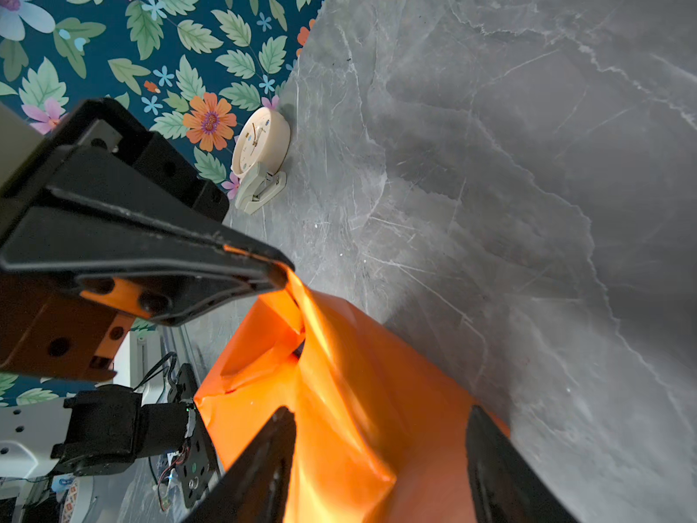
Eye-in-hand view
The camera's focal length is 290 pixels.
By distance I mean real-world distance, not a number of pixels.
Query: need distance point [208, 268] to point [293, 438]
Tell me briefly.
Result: About 5.9 cm apart.
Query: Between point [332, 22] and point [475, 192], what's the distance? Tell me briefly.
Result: Best guess: 47.2 cm.
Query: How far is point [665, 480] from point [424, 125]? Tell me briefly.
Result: Close to 30.4 cm.
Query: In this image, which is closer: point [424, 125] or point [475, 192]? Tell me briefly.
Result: Looks like point [475, 192].
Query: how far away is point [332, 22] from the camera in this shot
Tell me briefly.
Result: About 52.9 cm from the camera.
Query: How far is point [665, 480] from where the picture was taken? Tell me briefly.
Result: 13.6 cm.
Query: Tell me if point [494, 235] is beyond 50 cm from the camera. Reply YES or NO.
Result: NO.
